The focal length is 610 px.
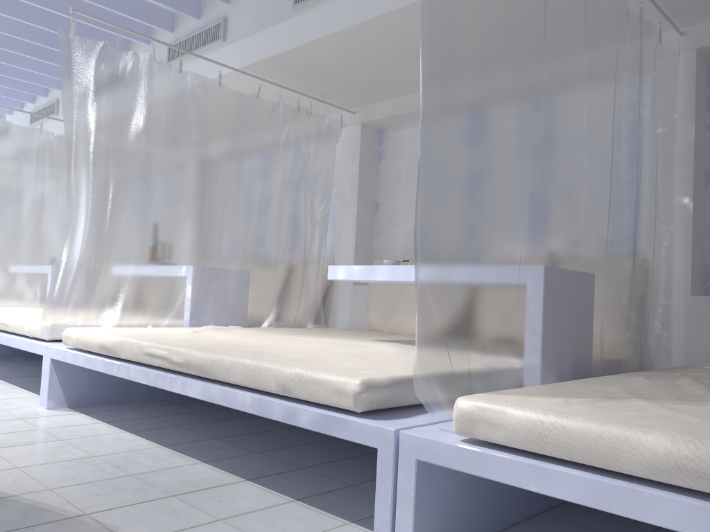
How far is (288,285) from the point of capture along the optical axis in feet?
13.3

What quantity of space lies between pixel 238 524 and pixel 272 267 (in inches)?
98.9

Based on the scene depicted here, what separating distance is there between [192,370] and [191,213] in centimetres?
163

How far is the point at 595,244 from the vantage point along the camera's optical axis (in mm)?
2308

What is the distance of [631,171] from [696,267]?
2.44ft

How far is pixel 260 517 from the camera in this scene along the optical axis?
1.66 m

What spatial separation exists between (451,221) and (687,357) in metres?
1.88

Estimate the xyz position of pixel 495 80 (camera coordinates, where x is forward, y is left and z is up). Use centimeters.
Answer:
(177, -40, 53)

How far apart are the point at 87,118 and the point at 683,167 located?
2935 millimetres

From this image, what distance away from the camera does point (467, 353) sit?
5.25 feet

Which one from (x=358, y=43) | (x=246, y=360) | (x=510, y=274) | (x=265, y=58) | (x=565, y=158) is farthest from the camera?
(x=265, y=58)

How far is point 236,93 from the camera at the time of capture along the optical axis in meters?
3.81

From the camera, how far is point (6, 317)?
3535 millimetres

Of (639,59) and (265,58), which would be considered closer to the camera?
(639,59)

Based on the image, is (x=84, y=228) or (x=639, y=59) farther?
(x=84, y=228)

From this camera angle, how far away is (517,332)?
73.9 inches

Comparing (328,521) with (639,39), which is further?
(639,39)

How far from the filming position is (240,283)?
3792 millimetres

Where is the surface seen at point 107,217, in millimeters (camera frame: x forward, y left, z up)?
(3210, 1291, 252)

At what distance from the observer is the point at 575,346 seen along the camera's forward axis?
2139 mm

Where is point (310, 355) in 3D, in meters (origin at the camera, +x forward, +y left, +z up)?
(2.07, 0.15, -0.30)

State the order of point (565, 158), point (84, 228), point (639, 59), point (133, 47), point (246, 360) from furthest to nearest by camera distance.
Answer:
point (133, 47), point (84, 228), point (639, 59), point (565, 158), point (246, 360)

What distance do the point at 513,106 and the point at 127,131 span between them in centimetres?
222
